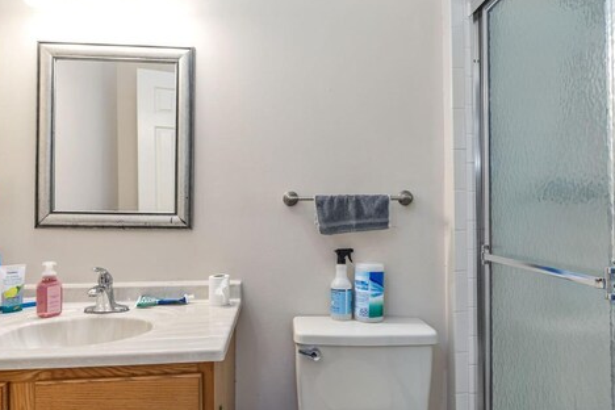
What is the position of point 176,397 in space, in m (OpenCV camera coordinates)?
(-0.29, 0.43, 0.85)

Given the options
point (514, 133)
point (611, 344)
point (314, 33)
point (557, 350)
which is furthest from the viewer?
point (314, 33)

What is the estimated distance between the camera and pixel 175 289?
4.32ft

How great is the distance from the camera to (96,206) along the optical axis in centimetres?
132

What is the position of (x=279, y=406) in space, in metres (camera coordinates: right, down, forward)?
(-0.10, 0.71, 1.35)

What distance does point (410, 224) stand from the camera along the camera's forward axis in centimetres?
139

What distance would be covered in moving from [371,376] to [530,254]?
592 mm

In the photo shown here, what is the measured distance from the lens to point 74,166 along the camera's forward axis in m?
1.33

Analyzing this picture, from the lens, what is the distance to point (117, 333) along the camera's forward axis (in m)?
1.17

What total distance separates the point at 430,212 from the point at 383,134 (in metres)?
0.33

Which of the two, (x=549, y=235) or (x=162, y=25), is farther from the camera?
(x=162, y=25)

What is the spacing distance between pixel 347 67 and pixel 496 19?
1.62 feet

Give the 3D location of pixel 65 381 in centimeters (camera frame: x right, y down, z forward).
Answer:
(-53, 38, 82)

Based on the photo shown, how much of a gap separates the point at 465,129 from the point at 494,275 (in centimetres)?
51

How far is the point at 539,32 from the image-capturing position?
1051mm

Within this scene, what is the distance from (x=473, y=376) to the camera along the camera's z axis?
1321mm

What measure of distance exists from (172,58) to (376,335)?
1.15m

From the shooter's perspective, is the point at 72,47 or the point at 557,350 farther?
the point at 72,47

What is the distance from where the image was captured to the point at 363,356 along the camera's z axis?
1.19 metres

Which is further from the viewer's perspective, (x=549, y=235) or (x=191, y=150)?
(x=191, y=150)

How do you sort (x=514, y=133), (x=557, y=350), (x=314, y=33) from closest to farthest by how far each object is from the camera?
(x=557, y=350), (x=514, y=133), (x=314, y=33)

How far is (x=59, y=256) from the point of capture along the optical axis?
4.32 ft

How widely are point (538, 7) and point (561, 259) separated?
0.68m
